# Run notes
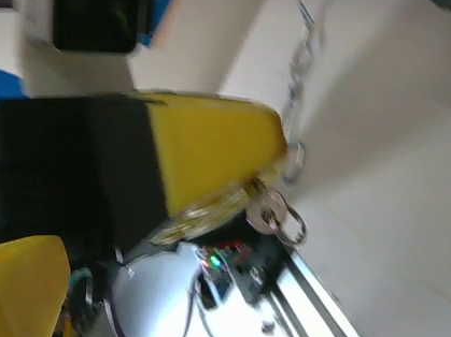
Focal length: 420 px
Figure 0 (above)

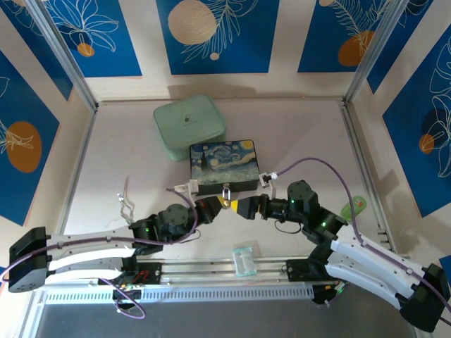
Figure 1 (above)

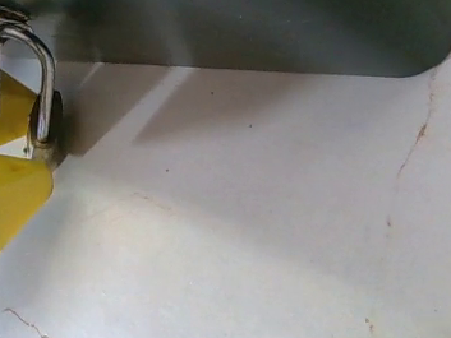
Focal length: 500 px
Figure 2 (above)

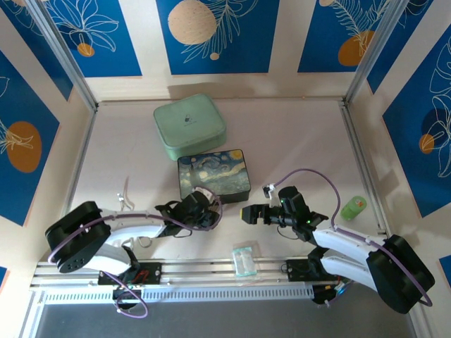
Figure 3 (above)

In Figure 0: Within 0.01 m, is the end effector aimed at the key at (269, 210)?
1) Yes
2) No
2)
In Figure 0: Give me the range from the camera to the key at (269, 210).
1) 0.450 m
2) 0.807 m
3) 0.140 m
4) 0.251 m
3)
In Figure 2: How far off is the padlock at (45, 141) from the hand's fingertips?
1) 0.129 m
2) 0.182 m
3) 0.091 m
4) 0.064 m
1)
